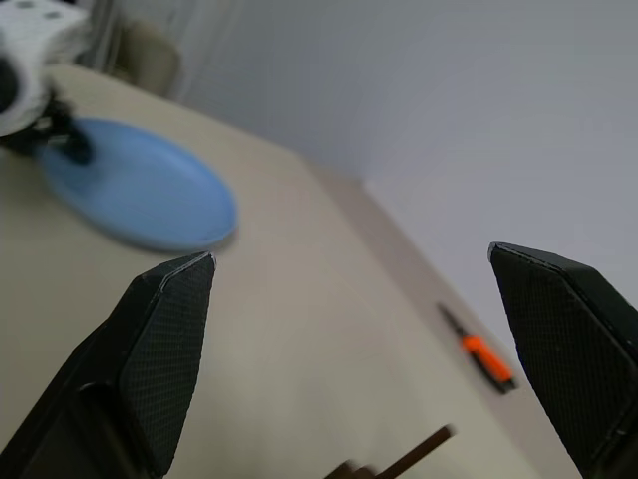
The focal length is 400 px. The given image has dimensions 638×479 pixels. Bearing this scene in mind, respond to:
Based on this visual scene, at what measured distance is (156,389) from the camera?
0.219ft

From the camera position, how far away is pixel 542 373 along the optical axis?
0.08 metres

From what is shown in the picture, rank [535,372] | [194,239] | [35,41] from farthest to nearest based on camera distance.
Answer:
[194,239], [35,41], [535,372]

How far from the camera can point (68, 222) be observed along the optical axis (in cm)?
31.4

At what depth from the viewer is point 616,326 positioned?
6.2 cm

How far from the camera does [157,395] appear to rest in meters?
0.07

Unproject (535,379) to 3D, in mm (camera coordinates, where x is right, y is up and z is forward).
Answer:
(47, -30, 82)

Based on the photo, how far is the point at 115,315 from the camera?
6.5 cm

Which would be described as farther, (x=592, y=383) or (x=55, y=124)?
(x=55, y=124)

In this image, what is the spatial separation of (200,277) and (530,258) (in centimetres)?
7.4

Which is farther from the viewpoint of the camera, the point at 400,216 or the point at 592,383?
the point at 400,216

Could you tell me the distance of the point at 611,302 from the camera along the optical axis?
0.07m

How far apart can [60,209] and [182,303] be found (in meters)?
0.30

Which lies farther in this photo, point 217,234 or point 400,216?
point 400,216

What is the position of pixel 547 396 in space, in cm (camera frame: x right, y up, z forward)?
(4.6, -3.1, 7.7)

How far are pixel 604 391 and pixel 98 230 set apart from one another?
35.0cm

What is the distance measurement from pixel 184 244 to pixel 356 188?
57.8 centimetres

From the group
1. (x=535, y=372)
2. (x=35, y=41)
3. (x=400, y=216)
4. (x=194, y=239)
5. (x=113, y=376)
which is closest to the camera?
(x=113, y=376)

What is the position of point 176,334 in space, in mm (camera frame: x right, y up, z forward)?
(-26, -19, 76)

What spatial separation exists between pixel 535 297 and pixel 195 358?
2.89 inches

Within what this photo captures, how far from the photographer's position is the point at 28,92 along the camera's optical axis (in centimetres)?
22.9

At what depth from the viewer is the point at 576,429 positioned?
2.72 inches

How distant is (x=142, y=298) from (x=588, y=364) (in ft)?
0.26
